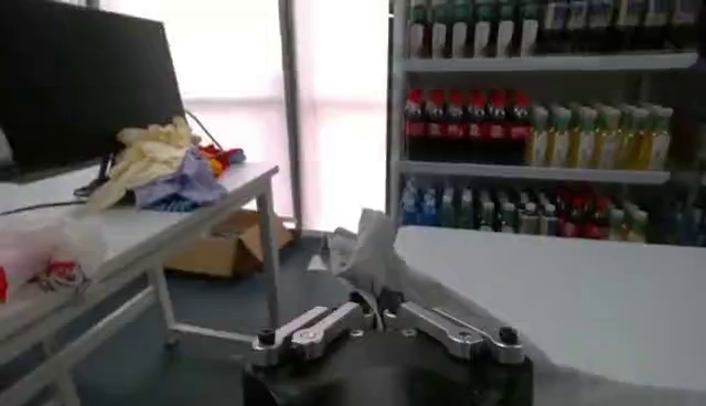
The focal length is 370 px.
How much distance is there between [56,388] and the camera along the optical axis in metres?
1.015

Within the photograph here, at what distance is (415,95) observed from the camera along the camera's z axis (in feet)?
4.581

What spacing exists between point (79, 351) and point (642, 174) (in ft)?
6.009

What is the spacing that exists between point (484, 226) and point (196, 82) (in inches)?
71.14

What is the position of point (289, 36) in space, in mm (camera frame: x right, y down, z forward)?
(-337, -892, 1894)

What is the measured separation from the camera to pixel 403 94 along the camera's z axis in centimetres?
133.0

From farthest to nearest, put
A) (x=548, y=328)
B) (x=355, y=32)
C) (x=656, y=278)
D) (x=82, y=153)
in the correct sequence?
1. (x=355, y=32)
2. (x=82, y=153)
3. (x=656, y=278)
4. (x=548, y=328)

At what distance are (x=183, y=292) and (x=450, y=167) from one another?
140.5 centimetres

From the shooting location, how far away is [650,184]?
49.79 inches

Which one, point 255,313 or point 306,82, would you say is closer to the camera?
point 255,313

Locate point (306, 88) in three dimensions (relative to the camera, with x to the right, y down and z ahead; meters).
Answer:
(-0.263, -0.651, 1.992)

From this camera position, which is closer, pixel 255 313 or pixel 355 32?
pixel 255 313

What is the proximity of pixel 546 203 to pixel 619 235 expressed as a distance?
25.8 cm

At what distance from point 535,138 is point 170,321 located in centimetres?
150.5

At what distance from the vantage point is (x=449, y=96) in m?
1.374

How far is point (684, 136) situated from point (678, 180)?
0.450 feet

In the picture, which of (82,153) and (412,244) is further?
(82,153)

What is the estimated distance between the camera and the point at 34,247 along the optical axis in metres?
0.466

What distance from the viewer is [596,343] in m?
0.365

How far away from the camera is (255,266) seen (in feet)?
6.244

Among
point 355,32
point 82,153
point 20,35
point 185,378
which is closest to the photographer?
point 20,35

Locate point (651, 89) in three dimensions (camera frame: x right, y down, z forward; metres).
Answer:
(1.142, -0.453, 1.387)

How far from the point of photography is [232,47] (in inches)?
79.63
